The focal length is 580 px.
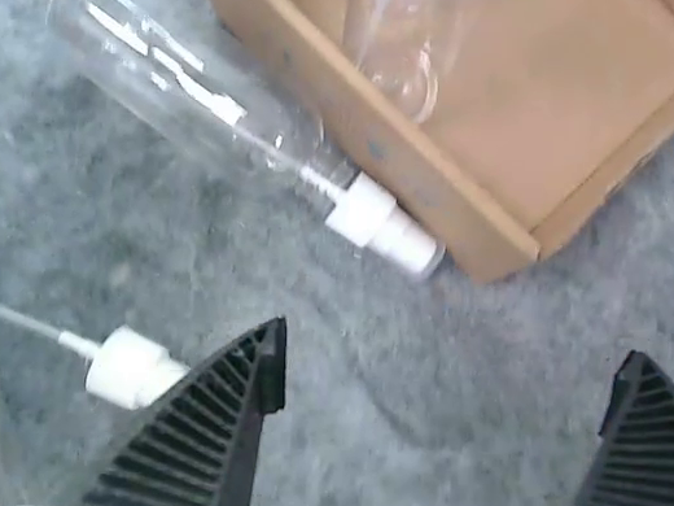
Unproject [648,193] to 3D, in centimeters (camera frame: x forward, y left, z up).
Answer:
(22.5, -12.1, 2.3)

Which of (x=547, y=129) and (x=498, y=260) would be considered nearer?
(x=498, y=260)

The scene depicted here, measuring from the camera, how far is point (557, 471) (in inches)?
8.02

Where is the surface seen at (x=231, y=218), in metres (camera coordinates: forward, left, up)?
(0.219, 0.040, 0.013)

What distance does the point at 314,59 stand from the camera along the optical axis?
0.182 m

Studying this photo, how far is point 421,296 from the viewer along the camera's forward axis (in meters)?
0.215

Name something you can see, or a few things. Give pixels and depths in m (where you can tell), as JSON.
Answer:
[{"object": "box", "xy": [368, 142], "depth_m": 0.197}, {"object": "capped bottle", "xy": [198, 88]}]

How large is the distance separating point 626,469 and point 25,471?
0.190 meters

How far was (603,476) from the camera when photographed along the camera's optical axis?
0.087 meters

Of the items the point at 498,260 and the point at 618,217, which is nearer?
the point at 498,260

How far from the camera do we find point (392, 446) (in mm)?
204

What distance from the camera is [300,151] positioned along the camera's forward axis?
0.222 meters

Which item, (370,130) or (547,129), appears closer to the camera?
(370,130)

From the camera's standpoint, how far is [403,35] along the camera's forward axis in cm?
23.5

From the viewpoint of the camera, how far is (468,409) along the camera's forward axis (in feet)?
0.679

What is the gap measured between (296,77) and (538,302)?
0.120 metres

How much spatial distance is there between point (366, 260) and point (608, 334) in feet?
0.304

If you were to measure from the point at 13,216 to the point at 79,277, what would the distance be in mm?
35
